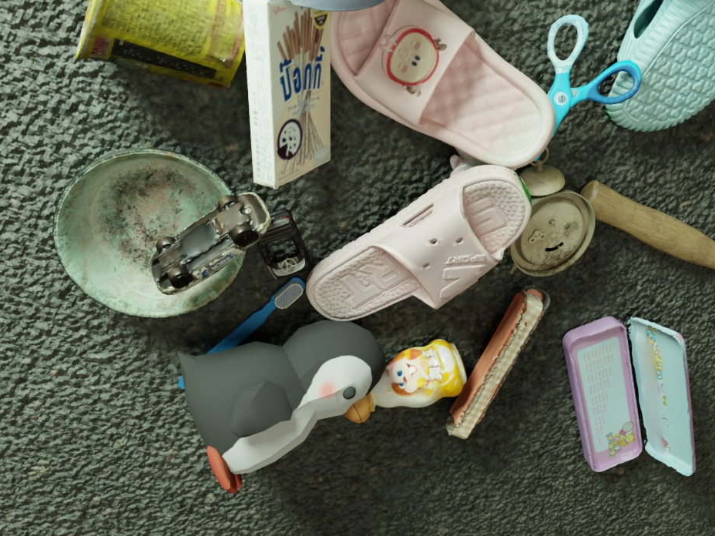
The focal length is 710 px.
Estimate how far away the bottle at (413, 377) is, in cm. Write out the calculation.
Edges: (370, 394), (463, 363)
Actual span across the view ~ 10.3 cm
Span in the image = sqrt((463 - 370)**2 + (394 - 363)**2) = 98 px
Depth = focal length * actual span / span in the image = 710 * 10.3 / 98 = 74.6 cm
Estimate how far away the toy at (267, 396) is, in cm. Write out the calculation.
Edges: (188, 410), (384, 364)
Actual span across the view ~ 19.4 cm
Span in the image = sqrt((384 - 188)**2 + (410 - 364)**2) = 201 px
Depth = focal length * actual span / span in the image = 710 * 19.4 / 201 = 68.5 cm
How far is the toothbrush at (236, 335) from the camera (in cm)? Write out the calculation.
Edges: (181, 388), (303, 281)
Actual span across the view ~ 16.1 cm
Span in the image = sqrt((303 - 181)**2 + (388 - 281)**2) = 162 px
Depth = focal length * actual span / span in the image = 710 * 16.1 / 162 = 70.6 cm
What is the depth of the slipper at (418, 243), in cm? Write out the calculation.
Edges: (321, 315), (522, 183)
Actual span across the view ~ 22.2 cm
Span in the image = sqrt((522 - 321)**2 + (315 - 183)**2) = 240 px
Depth = focal length * actual span / span in the image = 710 * 22.2 / 240 = 65.7 cm
